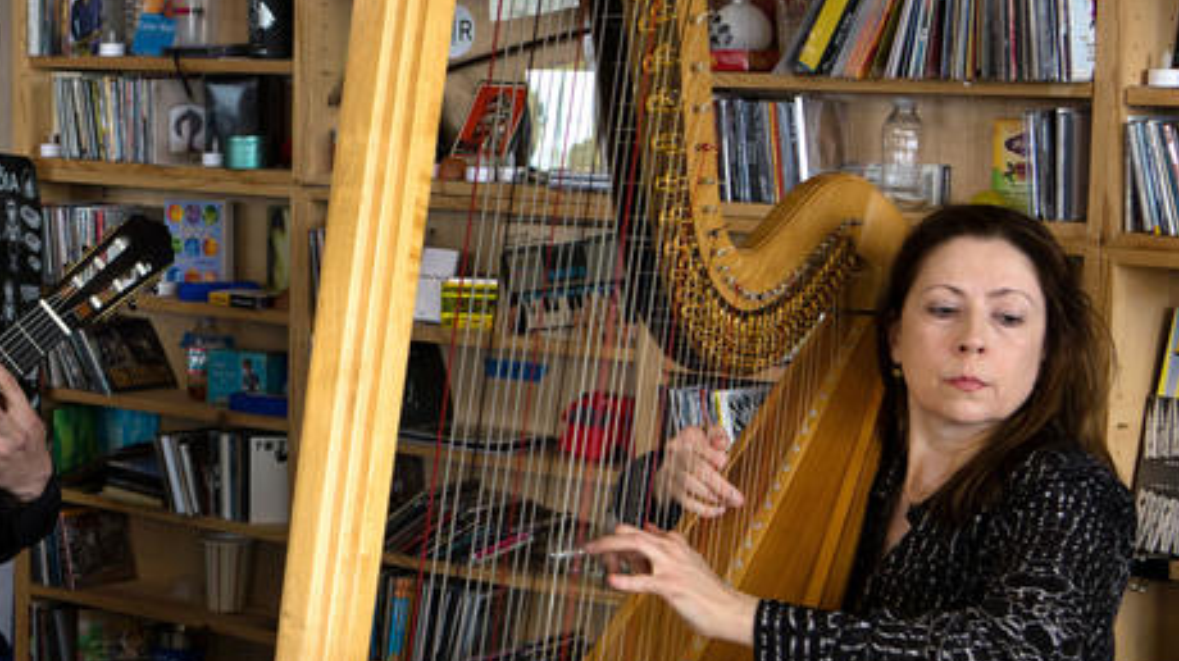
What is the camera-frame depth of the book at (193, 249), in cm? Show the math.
Edge pixels: (198, 198), (198, 284)
Real size parallel to the image plane ≈ 16.9 cm
Size in pixels = 284 − 198 = 86 px
Focal length ≈ 1950 px
Depth = focal length × real size / size in pixels = 1950 × 16.9 / 86 = 383.2 cm
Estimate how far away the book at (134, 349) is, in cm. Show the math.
Edge pixels: (83, 352), (167, 352)
Real size parallel to the image plane ≈ 16.6 cm
Size in pixels = 167 − 83 = 84 px
Depth = focal length × real size / size in pixels = 1950 × 16.6 / 84 = 385.4 cm
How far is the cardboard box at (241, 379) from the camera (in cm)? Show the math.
Edge pixels: (206, 375), (287, 375)
Real size parallel to the image plane ≈ 15.6 cm
Size in pixels = 287 − 206 = 81 px
Depth = focal length × real size / size in pixels = 1950 × 15.6 / 81 = 375.6 cm
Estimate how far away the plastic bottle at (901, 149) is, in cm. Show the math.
Edge pixels: (902, 98), (899, 199)
Real size parallel to the image plane ≈ 16.1 cm
Size in pixels = √((902 − 899)² + (199 − 98)²) = 101 px
Depth = focal length × real size / size in pixels = 1950 × 16.1 / 101 = 310.8 cm
